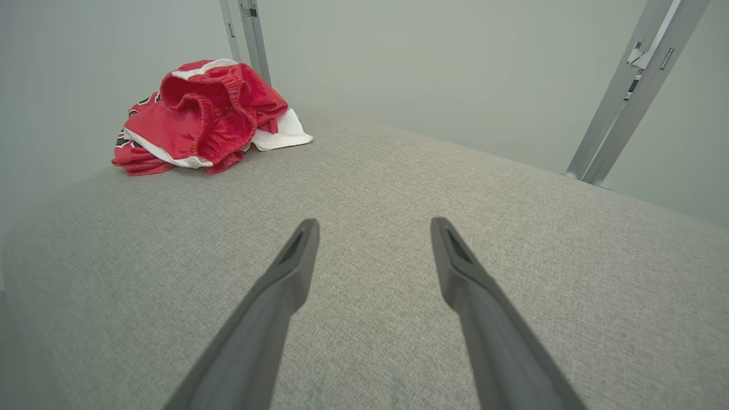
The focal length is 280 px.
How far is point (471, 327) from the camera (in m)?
0.072
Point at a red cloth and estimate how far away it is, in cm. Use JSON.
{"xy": [193, 126], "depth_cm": 35.2}
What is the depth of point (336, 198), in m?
0.305
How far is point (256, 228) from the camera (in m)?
0.274
